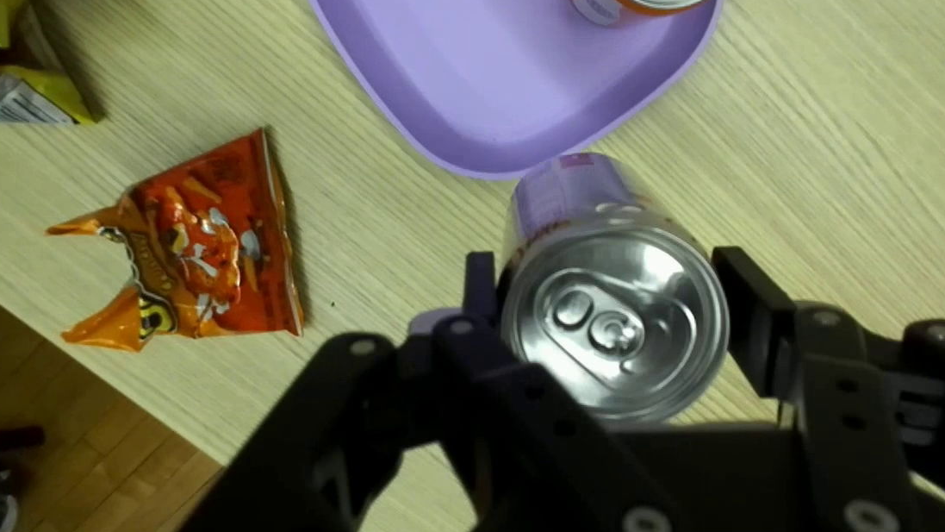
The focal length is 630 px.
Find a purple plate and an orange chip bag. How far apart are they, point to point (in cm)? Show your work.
Purple plate: pixel (467, 34), depth ≈ 33.8 cm
Orange chip bag: pixel (217, 251), depth ≈ 33.1 cm
Difference across the image ≈ 17.5 cm
Depth difference = 33.8 - 33.1 = 0.7 cm
Distance = √(difference across the image² + depth difference²) = √(17.5² + 0.7²) = 17.5 cm
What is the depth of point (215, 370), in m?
0.394
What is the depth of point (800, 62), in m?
0.338
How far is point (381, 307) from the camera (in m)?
0.380
